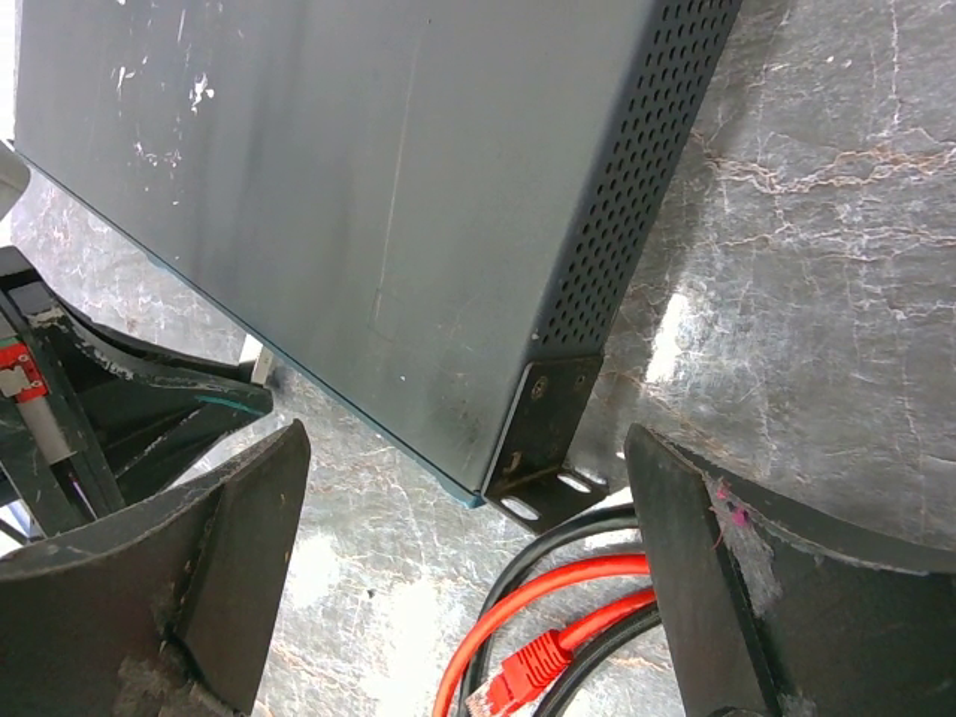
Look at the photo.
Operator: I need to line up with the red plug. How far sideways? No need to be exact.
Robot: For the red plug: 2 cm to the right.
